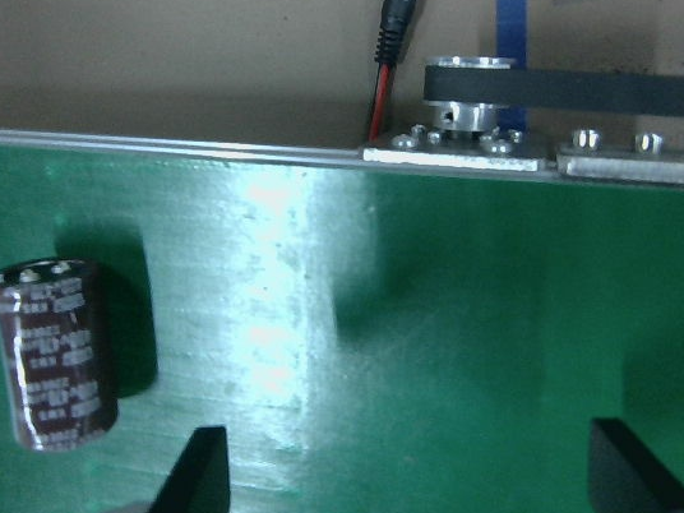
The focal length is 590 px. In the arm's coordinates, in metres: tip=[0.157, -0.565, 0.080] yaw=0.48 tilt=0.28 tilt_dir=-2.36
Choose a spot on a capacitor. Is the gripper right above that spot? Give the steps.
Capacitor: at (46, 301)
Spot straight below the gripper: (412, 413)
Offset right in the picture ≈ -0.102 m
Offset up in the picture ≈ 0.034 m
Picture right, in the arm's axes = (cos(yaw), sin(yaw)) = (cos(0.48), sin(0.48)) = (0.887, 0.462)
Picture up, in the arm's axes = (-sin(yaw), cos(yaw)) = (-0.462, 0.887)
Move = offset right * picture right + offset up * picture up = -0.102 * (0.887, 0.462) + 0.034 * (-0.462, 0.887) = (-0.106, -0.017) m
Target = tip + move = (0.157, -0.565) + (-0.106, -0.017) = (0.051, -0.582) m
Length of the move = sqrt((-0.106)^2 + (-0.017)^2) = 0.107 m
Lined up (within 0.02 m)? 0.107 >= 0.02, so no
